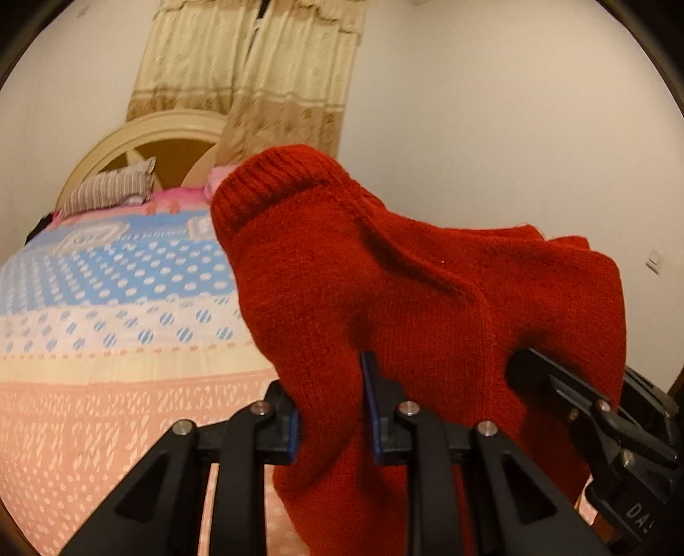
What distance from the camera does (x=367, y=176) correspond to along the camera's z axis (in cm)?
196.2

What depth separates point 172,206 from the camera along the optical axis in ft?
3.42

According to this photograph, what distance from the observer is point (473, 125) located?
1195 millimetres

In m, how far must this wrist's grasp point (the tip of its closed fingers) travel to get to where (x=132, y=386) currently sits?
0.34

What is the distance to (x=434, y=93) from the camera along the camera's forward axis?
1.37 metres

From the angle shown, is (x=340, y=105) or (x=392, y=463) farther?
(x=340, y=105)

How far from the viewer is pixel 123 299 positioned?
1.398ft

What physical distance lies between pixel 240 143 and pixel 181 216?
758 mm

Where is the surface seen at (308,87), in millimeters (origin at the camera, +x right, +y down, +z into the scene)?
(-175, -1376, 1372)

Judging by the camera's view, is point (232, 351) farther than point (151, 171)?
No

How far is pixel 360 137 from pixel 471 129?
87.0cm

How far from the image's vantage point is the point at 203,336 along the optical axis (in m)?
0.40

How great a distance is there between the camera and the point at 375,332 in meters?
0.10

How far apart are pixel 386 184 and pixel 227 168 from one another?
1.23m

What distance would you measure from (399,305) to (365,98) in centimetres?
213.1

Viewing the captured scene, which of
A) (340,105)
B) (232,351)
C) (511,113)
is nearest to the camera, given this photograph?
(232,351)

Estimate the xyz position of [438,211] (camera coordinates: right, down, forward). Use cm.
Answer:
(69.2, -52.6, 158.1)

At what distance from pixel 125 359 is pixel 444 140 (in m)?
1.89

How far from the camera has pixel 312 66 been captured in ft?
4.25

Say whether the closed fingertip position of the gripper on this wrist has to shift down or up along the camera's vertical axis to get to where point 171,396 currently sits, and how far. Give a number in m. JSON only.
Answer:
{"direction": "down", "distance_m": 0.108}

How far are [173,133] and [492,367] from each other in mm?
1815

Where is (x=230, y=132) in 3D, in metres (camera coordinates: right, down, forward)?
(-0.647, -0.987, 1.325)

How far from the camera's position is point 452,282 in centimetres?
10.4

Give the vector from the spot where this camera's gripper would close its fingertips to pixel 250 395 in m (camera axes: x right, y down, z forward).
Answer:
(-0.113, 0.108, 0.194)

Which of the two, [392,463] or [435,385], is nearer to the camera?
[392,463]

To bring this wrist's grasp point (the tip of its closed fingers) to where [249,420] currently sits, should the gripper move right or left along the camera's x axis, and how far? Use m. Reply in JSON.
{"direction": "left", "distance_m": 0.025}

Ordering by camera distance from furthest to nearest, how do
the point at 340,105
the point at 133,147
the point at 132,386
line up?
the point at 340,105, the point at 133,147, the point at 132,386
